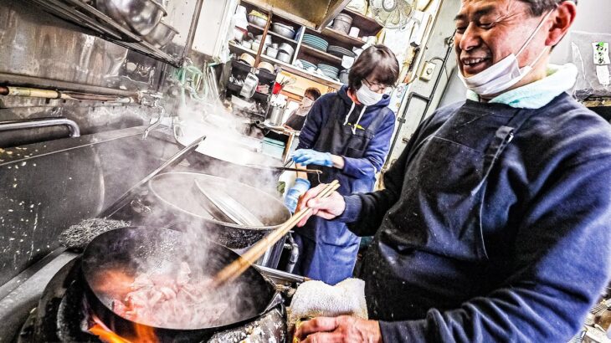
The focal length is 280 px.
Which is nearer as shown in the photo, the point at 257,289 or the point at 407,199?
the point at 257,289

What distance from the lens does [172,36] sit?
6.05 ft

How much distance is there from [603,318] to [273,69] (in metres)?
6.99

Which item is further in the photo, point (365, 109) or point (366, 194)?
point (365, 109)

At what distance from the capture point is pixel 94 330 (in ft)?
2.49

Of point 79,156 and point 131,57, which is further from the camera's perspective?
point 131,57

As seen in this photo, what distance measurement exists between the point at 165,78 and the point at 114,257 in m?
2.39

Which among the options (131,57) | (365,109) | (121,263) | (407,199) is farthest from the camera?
(365,109)

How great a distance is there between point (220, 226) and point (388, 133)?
236 cm

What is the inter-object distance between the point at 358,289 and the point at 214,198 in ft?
2.99

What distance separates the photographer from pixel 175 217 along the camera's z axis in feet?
4.52

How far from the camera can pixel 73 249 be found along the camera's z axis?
1.29m

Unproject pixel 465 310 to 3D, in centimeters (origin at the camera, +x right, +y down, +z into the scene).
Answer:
(52, 45, 91)

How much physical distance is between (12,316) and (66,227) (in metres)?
0.53

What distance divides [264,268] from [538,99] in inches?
59.4

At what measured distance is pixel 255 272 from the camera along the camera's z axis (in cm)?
117

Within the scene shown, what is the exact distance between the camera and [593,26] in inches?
152

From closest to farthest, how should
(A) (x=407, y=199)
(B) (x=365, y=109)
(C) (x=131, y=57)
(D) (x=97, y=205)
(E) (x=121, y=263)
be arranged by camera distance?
(E) (x=121, y=263), (A) (x=407, y=199), (D) (x=97, y=205), (C) (x=131, y=57), (B) (x=365, y=109)

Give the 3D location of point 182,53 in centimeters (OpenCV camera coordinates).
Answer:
(-136, -130, 308)

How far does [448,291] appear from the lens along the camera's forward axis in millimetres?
1102

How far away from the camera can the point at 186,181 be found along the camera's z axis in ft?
5.90

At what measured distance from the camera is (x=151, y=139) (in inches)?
93.3

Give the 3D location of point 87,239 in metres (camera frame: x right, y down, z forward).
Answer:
(-0.97, 0.30, 1.24)
